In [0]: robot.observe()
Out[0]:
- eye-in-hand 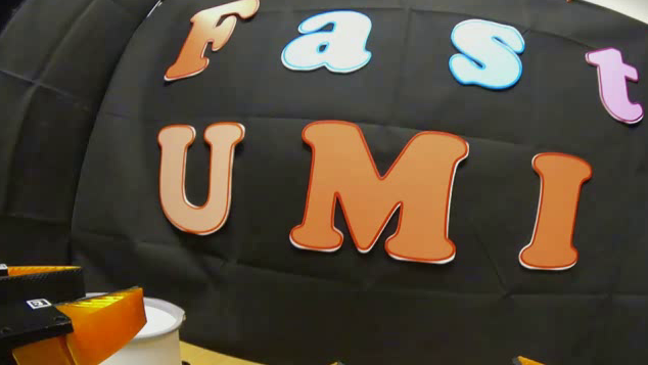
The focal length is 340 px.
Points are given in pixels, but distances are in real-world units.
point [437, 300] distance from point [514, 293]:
18.6cm
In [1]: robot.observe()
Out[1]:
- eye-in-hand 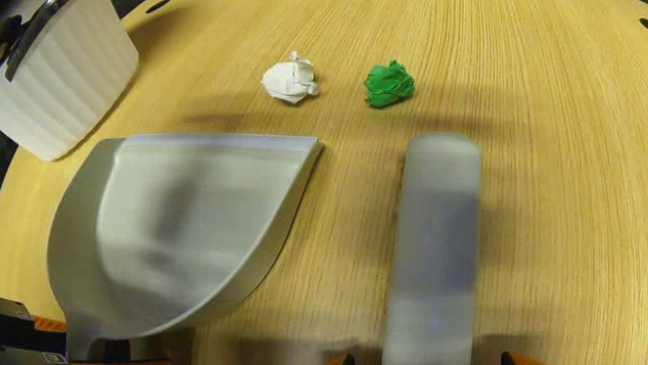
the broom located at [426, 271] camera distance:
12.1cm
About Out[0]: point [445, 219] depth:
67.4cm
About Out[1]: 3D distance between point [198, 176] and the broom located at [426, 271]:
17.1cm
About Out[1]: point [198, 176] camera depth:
22.2cm
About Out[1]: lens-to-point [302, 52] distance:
28.0cm
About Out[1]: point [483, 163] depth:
18.6cm
